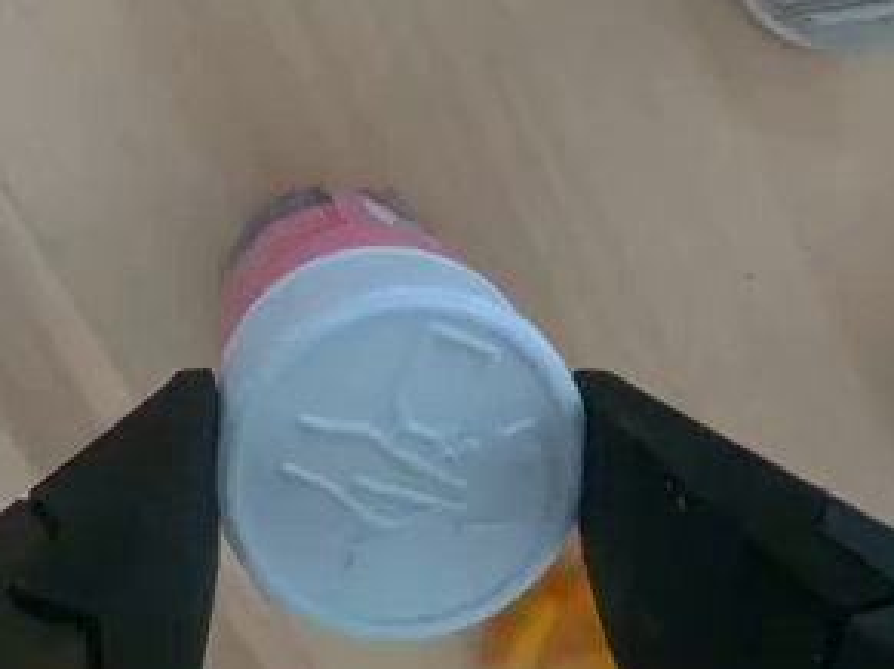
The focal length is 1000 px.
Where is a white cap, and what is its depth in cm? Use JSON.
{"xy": [403, 421], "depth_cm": 9.8}
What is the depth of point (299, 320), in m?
0.097
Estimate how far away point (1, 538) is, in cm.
6.8
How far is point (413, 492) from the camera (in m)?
0.099
